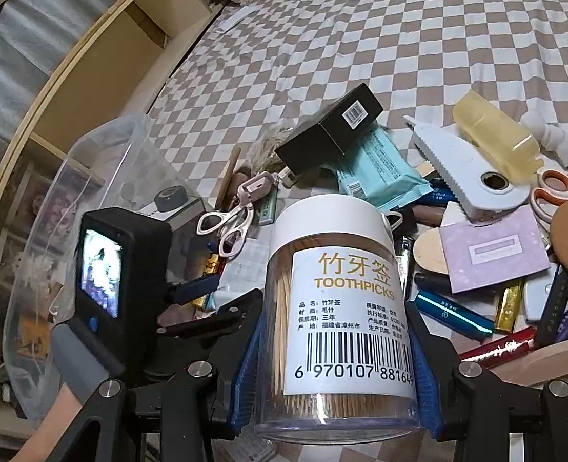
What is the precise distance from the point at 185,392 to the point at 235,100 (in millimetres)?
617

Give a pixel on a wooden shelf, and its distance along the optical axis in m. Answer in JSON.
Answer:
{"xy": [91, 81], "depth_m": 0.821}

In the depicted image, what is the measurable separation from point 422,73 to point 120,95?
0.970 metres

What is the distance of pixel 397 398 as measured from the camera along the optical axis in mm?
73

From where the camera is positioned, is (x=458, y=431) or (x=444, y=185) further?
(x=444, y=185)

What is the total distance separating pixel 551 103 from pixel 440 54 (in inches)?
7.33

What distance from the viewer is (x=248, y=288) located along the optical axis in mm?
368

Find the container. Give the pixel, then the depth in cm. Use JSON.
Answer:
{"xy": [117, 142], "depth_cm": 40.0}

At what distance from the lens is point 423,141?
309 millimetres

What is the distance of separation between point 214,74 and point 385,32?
415mm

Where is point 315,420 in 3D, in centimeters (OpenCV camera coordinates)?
(0.6, 4.8, 7.0)

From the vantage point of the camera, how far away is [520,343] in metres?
0.197

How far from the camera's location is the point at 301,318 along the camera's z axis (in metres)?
0.089

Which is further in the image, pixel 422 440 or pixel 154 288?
pixel 422 440

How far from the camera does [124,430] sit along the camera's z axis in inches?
2.45

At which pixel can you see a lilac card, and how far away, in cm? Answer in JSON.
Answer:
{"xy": [491, 253], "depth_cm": 23.0}

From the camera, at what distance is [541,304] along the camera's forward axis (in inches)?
7.74

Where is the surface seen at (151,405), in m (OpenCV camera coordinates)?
(-0.038, 0.047, 0.072)

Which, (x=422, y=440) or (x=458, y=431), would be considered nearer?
(x=458, y=431)

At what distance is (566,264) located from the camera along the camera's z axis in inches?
7.09
